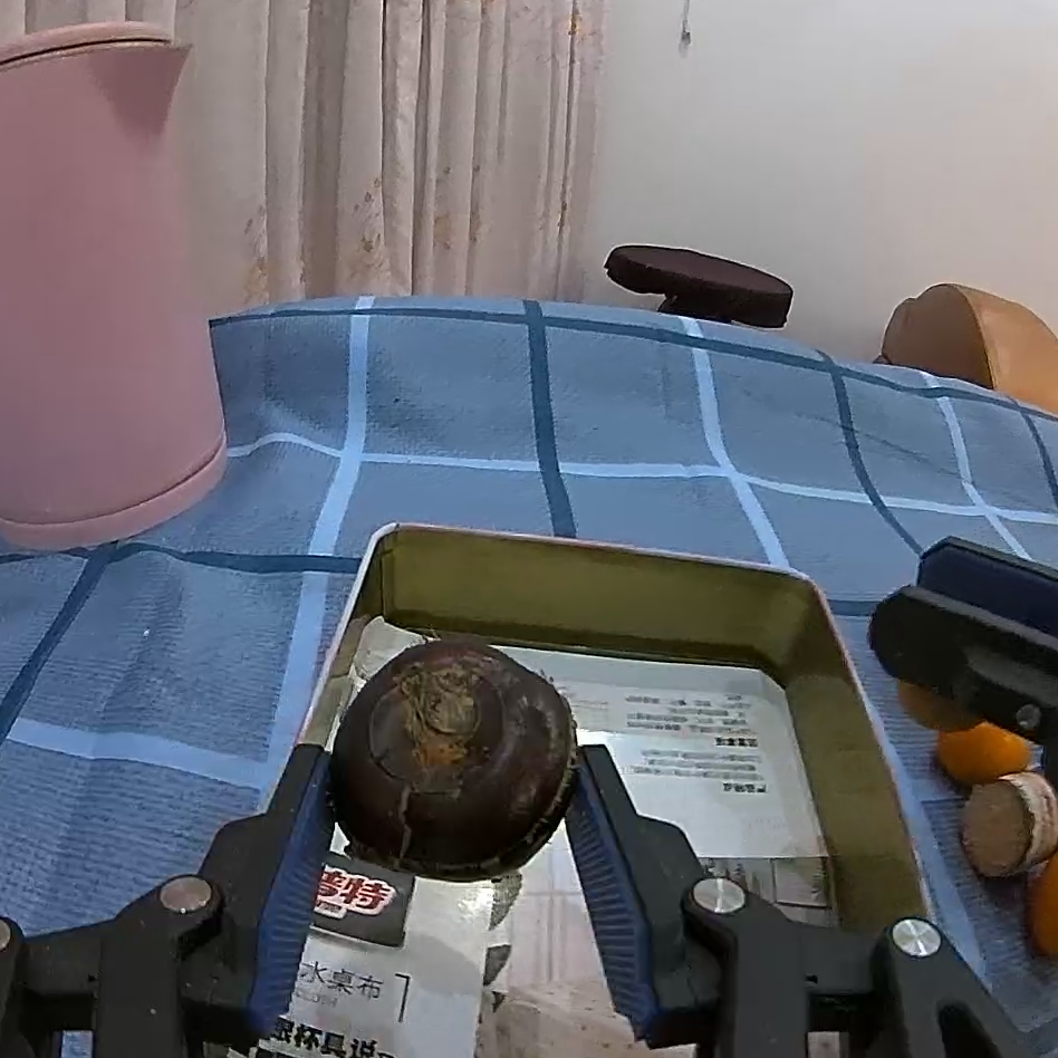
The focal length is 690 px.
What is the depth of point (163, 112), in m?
0.214
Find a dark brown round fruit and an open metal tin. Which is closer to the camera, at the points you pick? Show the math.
Dark brown round fruit: pixel (455, 757), depth ≈ 10.3 cm
Open metal tin: pixel (846, 667), depth ≈ 17.4 cm
Compare the depths: 10.3 < 17.4
Answer: dark brown round fruit
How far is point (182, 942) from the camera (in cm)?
6.7
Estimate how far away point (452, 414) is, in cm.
37.3
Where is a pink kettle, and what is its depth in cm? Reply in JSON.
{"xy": [70, 288], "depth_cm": 22.5}
